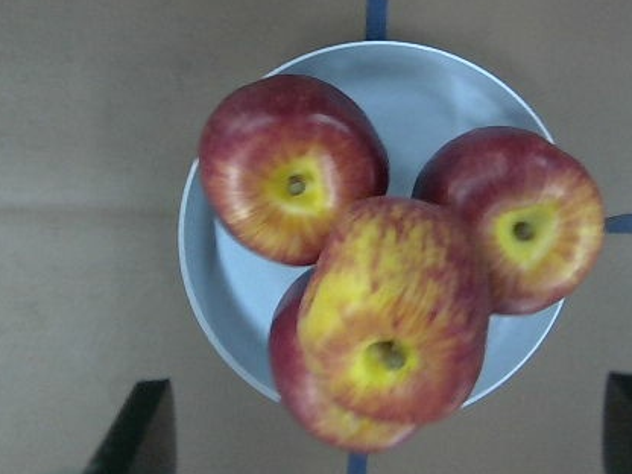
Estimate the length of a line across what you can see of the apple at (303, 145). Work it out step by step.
True size ≈ 6.8 cm
Endpoints: (225, 224), (350, 99)
Size in pixels = √((350 - 225)² + (224 - 99)²) = 177 px
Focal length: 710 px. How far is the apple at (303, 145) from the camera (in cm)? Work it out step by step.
Distance = focal length × true size / size in pixels = 710 × 6.8 / 177 = 27.3 cm
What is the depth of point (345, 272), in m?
0.22
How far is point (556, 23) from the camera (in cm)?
32.9
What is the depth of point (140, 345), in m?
0.34
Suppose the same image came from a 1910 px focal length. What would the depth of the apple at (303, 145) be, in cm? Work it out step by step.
Distance = focal length × true size / size in pixels = 1910 × 6.8 / 177 = 73.4 cm
